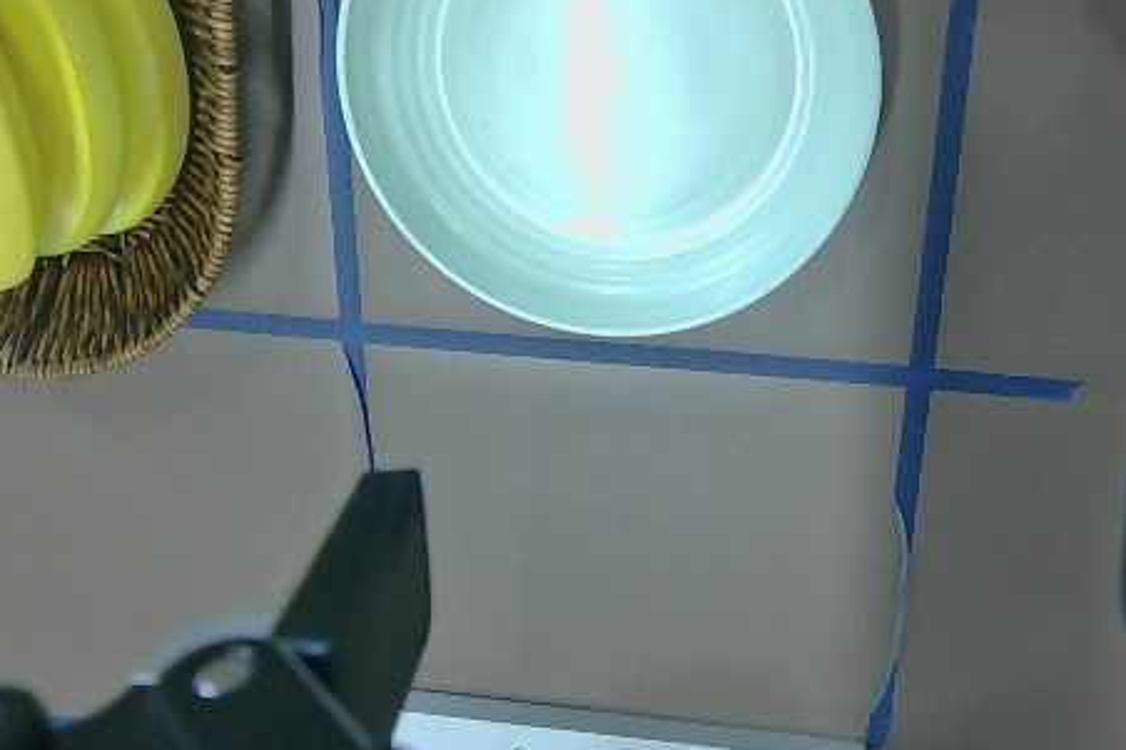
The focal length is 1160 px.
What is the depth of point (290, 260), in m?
0.48
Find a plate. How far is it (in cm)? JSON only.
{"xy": [611, 51], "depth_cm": 43.2}
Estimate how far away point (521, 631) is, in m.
0.54
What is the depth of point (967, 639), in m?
0.51
